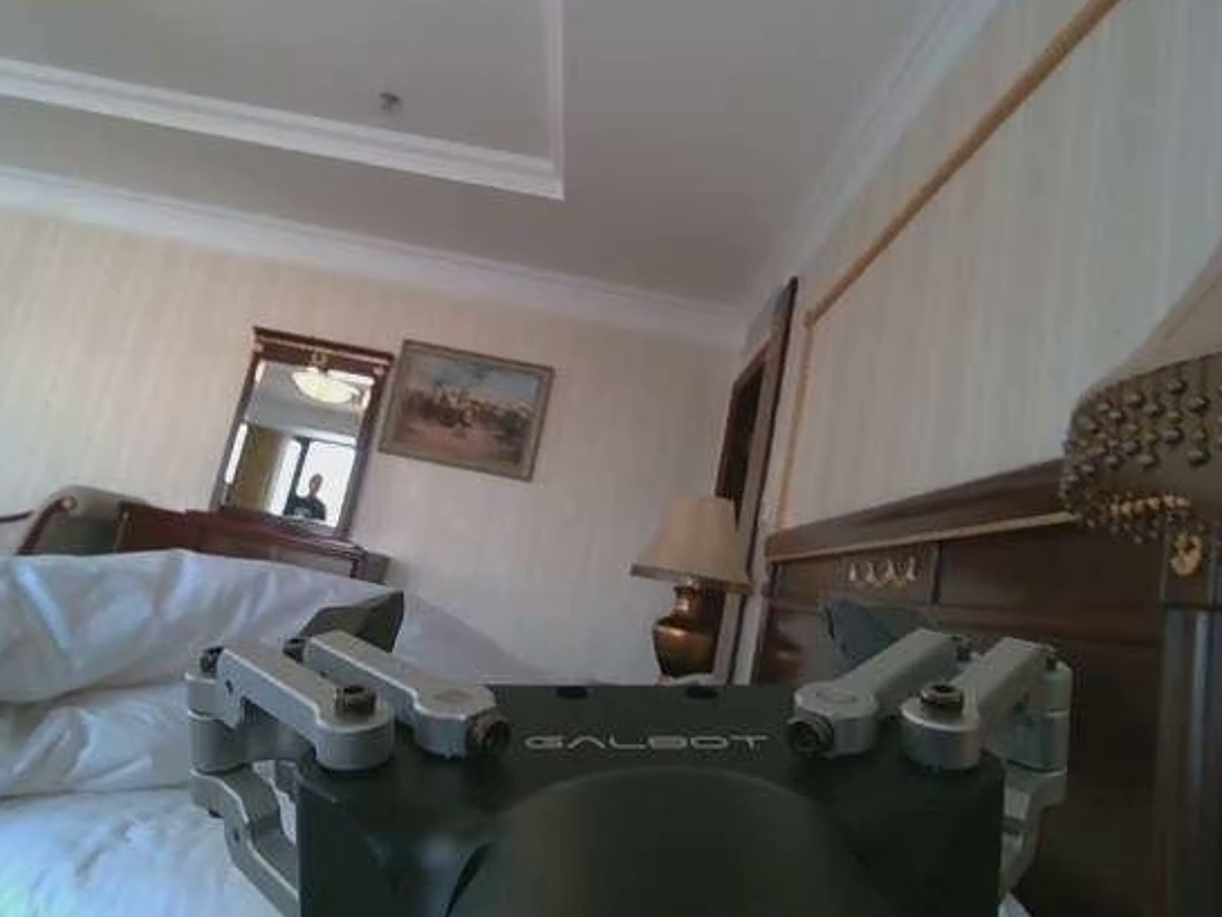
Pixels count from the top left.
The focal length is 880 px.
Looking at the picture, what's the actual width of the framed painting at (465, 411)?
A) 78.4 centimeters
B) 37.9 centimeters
A)
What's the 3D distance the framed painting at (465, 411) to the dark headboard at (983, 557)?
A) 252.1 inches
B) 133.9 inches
B)
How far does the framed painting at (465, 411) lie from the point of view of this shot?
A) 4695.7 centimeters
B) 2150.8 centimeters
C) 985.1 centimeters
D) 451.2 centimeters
D)
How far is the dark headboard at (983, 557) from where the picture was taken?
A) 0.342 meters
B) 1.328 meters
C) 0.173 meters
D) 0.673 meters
B)
